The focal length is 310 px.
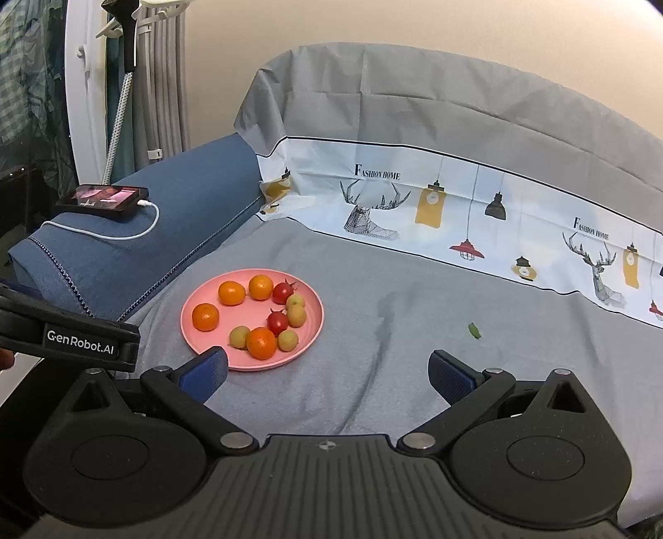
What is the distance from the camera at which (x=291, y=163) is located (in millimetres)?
744

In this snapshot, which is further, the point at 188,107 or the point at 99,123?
the point at 188,107

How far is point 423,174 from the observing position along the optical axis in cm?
68.2

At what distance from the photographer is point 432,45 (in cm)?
64.1

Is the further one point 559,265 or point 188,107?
point 188,107

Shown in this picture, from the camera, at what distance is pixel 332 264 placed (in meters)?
0.572

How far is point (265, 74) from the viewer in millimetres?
675

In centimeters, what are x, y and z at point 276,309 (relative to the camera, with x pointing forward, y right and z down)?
(45.8, -7.9, 4.7)

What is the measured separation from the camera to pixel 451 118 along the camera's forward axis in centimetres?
61.8

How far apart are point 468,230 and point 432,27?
58.1cm

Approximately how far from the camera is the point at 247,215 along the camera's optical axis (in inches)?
27.01

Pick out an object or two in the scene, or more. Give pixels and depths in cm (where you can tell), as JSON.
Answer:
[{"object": "pink plate", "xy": [232, 361]}, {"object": "printed cloth", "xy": [456, 207], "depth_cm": 70.5}, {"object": "small green scrap", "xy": [475, 330], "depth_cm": 44.6}, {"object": "phone", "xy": [104, 199], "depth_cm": 36.0}]

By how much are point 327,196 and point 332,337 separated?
45.0 cm

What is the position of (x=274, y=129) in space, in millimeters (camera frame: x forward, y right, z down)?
(699, -136, -368)

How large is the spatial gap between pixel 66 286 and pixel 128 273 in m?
0.102

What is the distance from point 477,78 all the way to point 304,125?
0.454 m

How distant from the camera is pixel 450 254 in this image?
24.51 inches

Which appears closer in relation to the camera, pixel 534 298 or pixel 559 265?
pixel 534 298
